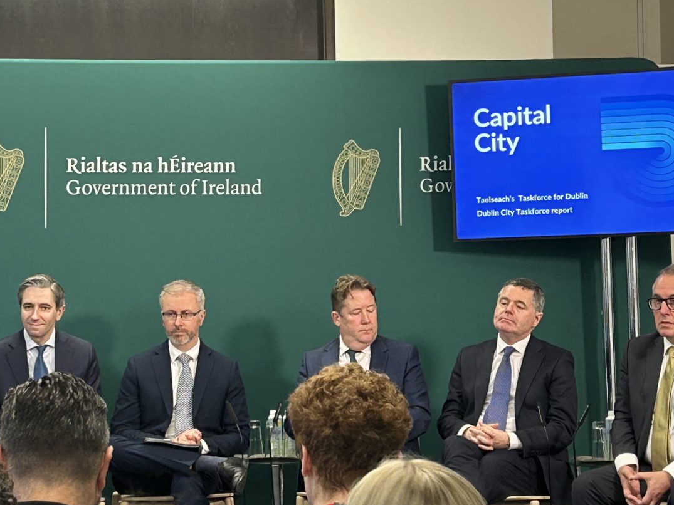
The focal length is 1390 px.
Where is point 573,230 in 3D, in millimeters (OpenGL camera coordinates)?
(1203, 112, -7209)

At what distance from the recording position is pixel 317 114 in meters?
7.57

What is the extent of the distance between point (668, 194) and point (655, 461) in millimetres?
1591

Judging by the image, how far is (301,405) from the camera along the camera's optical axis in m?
2.72

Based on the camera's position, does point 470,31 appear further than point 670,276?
Yes

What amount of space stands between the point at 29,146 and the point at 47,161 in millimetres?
126

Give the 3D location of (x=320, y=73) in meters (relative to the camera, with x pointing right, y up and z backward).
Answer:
(-0.09, 0.98, -7.57)

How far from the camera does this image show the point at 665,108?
6.99 metres

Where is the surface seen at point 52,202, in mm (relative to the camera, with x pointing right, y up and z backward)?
(-1504, 266, -7268)

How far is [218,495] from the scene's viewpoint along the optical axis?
6497mm

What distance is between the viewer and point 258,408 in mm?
7367

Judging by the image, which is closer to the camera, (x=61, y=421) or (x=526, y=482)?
(x=61, y=421)

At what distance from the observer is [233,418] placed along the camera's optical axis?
6.76 m

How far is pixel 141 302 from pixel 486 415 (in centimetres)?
196

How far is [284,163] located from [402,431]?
15.9 feet

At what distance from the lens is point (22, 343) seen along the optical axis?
6674 mm

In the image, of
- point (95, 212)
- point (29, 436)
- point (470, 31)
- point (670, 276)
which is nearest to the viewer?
point (29, 436)

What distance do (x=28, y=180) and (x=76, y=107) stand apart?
0.47m

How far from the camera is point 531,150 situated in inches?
284

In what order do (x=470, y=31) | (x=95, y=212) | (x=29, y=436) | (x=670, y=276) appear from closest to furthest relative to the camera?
(x=29, y=436) → (x=670, y=276) → (x=95, y=212) → (x=470, y=31)

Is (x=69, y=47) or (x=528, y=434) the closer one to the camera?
(x=528, y=434)

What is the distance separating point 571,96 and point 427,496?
5.47 m

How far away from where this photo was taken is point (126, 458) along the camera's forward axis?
21.3ft
